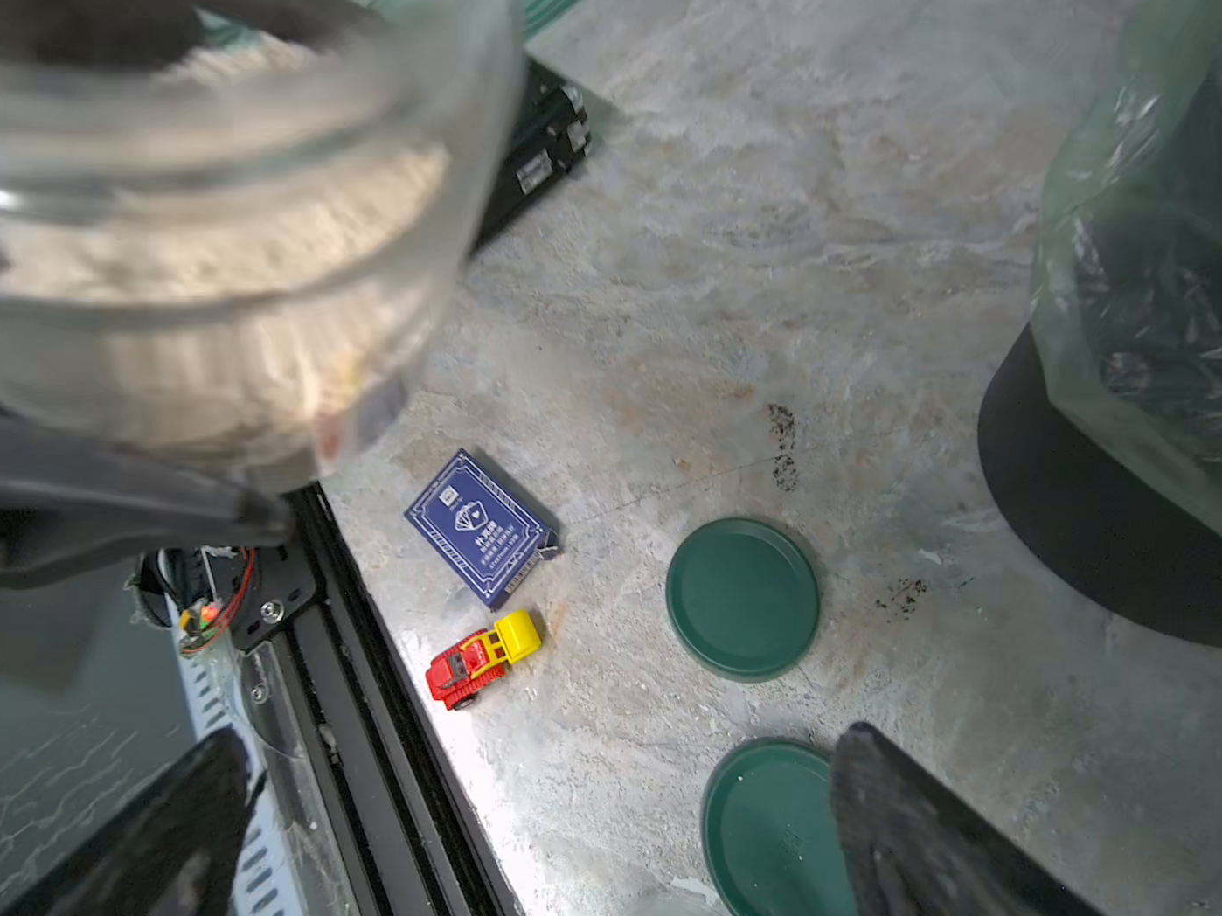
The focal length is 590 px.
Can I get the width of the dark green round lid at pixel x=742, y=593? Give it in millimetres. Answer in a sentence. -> The dark green round lid at pixel x=742, y=593 has a width of 80 mm.
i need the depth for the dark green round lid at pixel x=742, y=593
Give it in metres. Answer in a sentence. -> The z-distance from the camera to the dark green round lid at pixel x=742, y=593 is 0.331 m.
